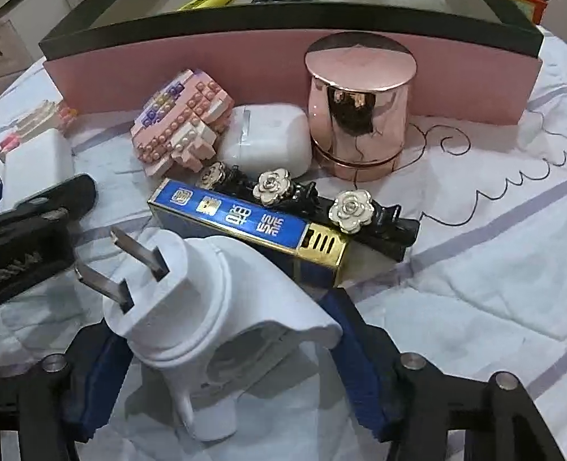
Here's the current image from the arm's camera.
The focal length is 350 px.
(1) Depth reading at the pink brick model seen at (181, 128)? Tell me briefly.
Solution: The camera is 0.139 metres from the pink brick model seen at (181, 128).
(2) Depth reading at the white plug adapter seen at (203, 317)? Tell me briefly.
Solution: The camera is 0.083 metres from the white plug adapter seen at (203, 317).
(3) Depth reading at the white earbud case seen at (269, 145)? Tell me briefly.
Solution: The camera is 0.145 metres from the white earbud case seen at (269, 145).
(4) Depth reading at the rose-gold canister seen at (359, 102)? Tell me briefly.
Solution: The camera is 0.120 metres from the rose-gold canister seen at (359, 102).
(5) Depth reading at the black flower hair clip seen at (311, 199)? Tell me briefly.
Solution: The camera is 0.125 metres from the black flower hair clip seen at (311, 199).
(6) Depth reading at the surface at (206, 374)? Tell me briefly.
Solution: The camera is 0.092 metres from the surface at (206, 374).
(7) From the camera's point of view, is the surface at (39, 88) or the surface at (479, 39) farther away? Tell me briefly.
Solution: The surface at (39, 88) is further.
